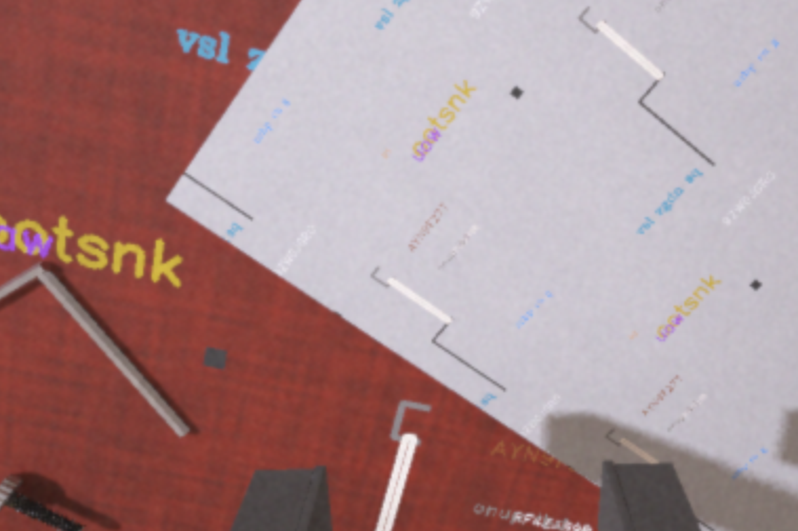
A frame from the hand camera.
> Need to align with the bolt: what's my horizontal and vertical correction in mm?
left 138 mm / down 55 mm
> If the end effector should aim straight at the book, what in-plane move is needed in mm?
right 53 mm / up 60 mm
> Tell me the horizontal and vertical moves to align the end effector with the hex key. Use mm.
left 109 mm / up 5 mm
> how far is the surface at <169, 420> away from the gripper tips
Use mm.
roughly 112 mm
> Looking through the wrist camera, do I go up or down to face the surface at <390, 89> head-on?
up
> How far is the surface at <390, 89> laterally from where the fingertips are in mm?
left 18 mm
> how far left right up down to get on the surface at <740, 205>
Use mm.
right 75 mm / up 44 mm
